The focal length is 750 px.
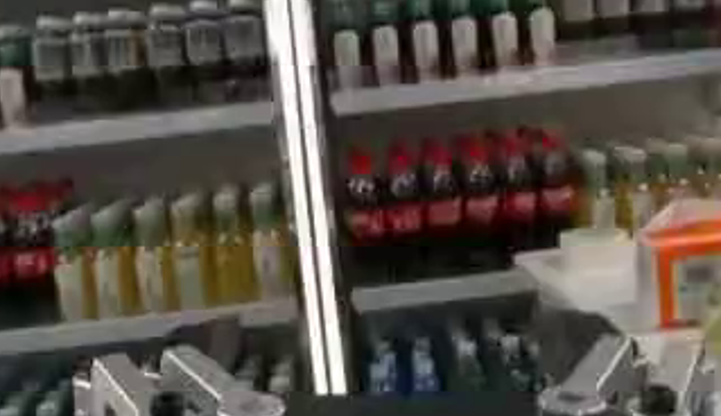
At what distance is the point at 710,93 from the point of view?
1.715 metres

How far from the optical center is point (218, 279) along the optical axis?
138.2 cm

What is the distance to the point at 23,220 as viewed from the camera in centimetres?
138.0

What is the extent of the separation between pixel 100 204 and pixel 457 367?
777mm

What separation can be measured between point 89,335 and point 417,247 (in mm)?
612

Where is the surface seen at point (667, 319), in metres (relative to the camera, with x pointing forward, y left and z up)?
(0.764, -0.314, -0.113)

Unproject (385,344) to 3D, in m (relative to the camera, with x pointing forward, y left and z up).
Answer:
(1.525, -0.050, -0.273)

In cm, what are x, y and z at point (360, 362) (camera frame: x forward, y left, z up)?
(145.9, 0.0, -29.6)

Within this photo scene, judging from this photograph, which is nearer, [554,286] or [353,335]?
[554,286]

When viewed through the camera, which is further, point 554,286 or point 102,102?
point 102,102

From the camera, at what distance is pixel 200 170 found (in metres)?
1.712

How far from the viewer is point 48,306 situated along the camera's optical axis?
140.7 cm

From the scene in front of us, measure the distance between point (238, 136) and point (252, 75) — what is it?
1.002ft

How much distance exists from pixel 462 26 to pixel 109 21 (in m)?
0.657

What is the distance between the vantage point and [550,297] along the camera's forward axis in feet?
3.307

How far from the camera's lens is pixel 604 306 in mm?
873

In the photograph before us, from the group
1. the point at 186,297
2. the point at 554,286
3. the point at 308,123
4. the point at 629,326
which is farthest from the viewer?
the point at 186,297

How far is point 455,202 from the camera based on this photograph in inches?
54.35

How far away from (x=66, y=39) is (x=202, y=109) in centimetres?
28.6

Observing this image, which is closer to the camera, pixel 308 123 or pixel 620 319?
pixel 620 319

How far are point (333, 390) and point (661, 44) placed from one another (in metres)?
0.894

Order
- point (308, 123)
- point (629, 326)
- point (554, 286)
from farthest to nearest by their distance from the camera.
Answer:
point (308, 123) > point (554, 286) > point (629, 326)

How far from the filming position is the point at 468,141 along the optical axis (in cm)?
143.4
